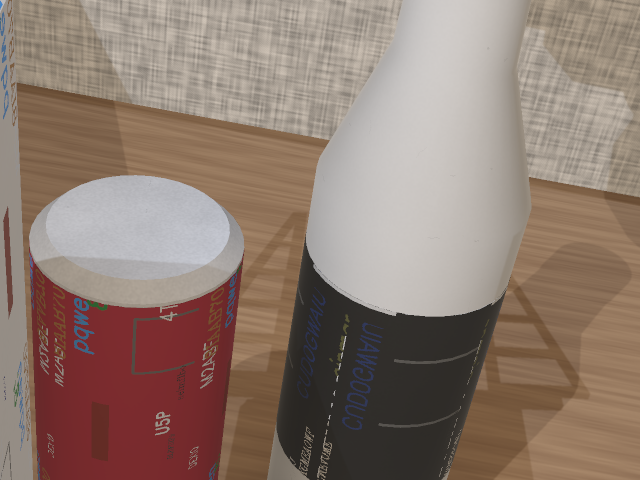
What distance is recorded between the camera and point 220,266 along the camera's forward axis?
240mm

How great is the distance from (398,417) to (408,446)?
0.044 feet

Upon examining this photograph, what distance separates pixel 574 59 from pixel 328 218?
375 millimetres

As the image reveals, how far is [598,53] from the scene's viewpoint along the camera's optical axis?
588 millimetres

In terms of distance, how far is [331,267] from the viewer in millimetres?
268

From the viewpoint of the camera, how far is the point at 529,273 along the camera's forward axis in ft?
1.599

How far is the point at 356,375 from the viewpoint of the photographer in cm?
27.9

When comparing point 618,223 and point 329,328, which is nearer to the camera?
point 329,328

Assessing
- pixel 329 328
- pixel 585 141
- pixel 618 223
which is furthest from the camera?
pixel 585 141

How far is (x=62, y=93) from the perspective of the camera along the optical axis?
56.9 centimetres

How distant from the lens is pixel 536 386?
0.420m

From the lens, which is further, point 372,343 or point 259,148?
point 259,148

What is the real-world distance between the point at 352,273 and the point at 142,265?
0.191 feet

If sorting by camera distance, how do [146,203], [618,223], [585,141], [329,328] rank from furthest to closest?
1. [585,141]
2. [618,223]
3. [329,328]
4. [146,203]

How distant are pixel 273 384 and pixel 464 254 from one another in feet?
0.545

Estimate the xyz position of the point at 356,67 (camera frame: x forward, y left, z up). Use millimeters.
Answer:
(613, -23, 106)

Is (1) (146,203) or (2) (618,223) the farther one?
(2) (618,223)

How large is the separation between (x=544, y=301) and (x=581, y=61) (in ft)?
0.621

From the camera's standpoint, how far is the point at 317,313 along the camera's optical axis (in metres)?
0.279

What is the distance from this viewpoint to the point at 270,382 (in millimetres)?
400

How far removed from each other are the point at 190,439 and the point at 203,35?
0.395 metres

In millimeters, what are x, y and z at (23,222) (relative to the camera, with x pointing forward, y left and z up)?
(465, 139, 8)

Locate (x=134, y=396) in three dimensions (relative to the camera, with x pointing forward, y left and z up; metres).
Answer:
(0.245, 0.046, -0.039)
